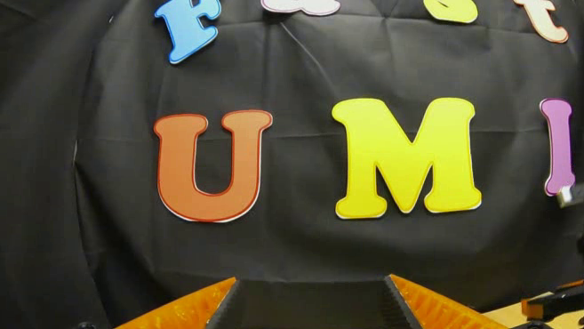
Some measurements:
**nearer the camera? point (172, 108) or point (417, 240)**
Closer: point (417, 240)

**nearer the camera? point (187, 49) or point (245, 245)**
Closer: point (245, 245)

**Taking depth into account, what's the distance between point (187, 212) and point (172, 108) (inches)?**
That's roughly 12.6 inches.

**what depth is point (526, 288) at
[inches]**
19.3 inches or so.

**How much is the distance from point (417, 240) to point (526, 288) (inches)?**
I get 16.0 inches.

**Let me check the distance from point (400, 184) to point (187, 49). [inches]**
About 28.9 inches.

**From the camera's point of view, is point (187, 212) more than 44 inches away? Return a boolean.**
false

**Estimate how far from the lens point (400, 184) is. [inches]**
I'd say 22.0 inches.

